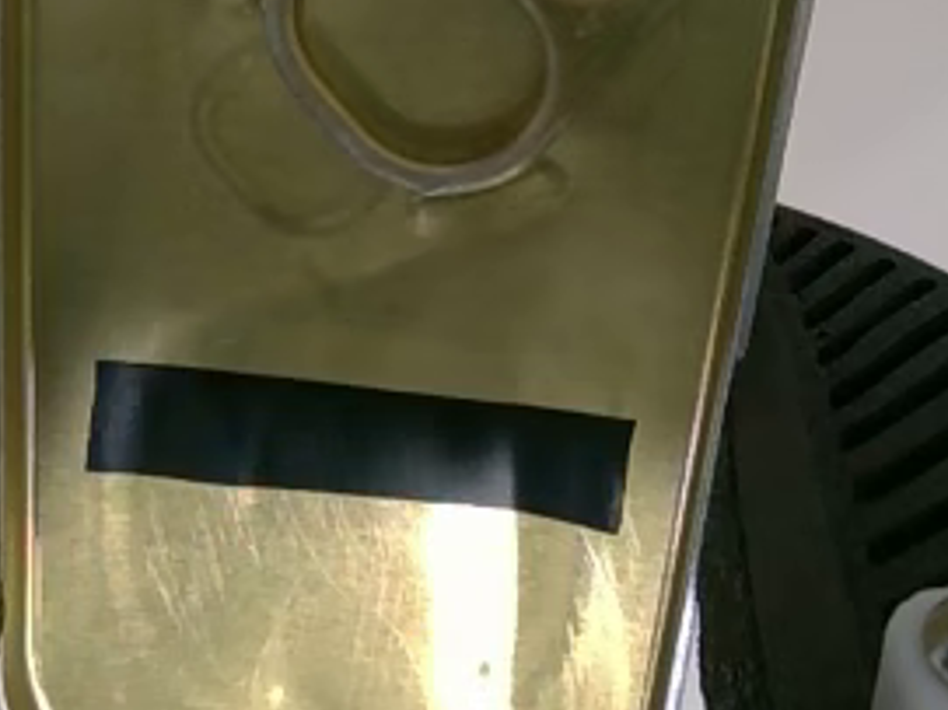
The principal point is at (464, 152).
How many meters is the black strip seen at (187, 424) from the camera along each axis? The axes are x right, y down, z forward; give signed x, y, z.
[-0.019, 0.019, 0.096]

